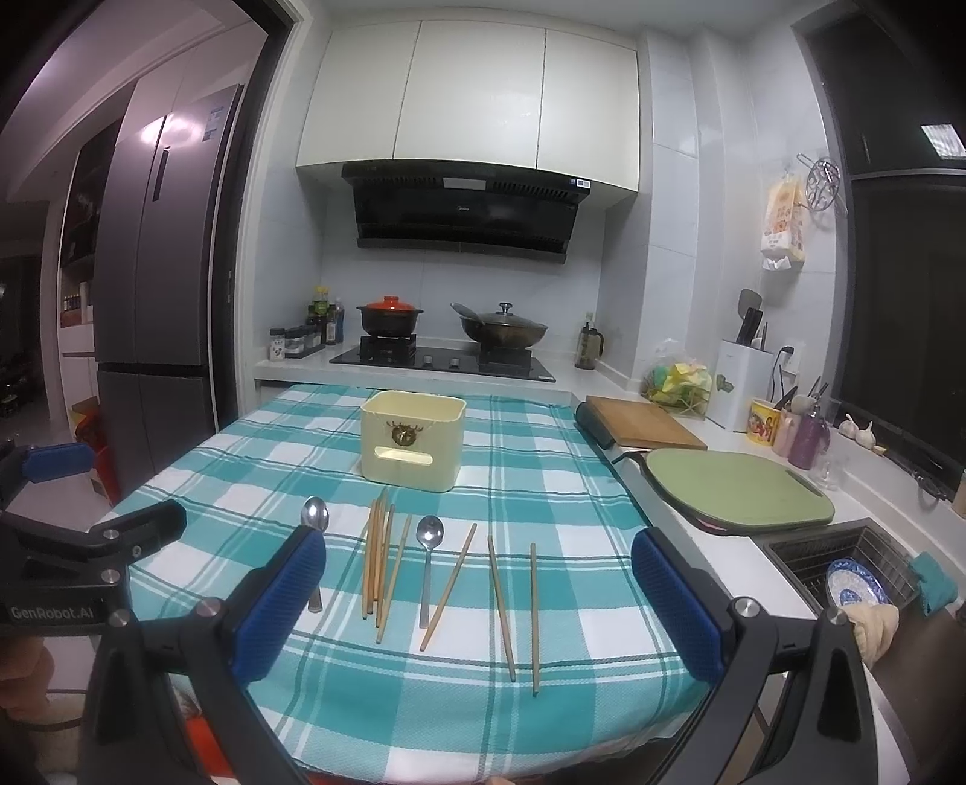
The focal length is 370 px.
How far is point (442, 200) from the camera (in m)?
1.245
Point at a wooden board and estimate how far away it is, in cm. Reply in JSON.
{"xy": [639, 423], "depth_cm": 78.3}
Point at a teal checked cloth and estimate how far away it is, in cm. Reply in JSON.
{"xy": [354, 707], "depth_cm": 22.7}
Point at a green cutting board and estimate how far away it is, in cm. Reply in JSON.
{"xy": [742, 494], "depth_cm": 48.5}
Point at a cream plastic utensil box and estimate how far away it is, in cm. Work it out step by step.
Position in the image: (410, 432)
Edge pixels: (361, 435), (462, 446)
Apparent size = sqrt((462 - 361)**2 + (446 - 435)**2) = 102 px
Real size ~ 16.3 cm
Depth = focal length * real size / apparent size = 370 * 16.3 / 102 = 59.1 cm
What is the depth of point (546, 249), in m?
1.393
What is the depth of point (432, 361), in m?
1.231
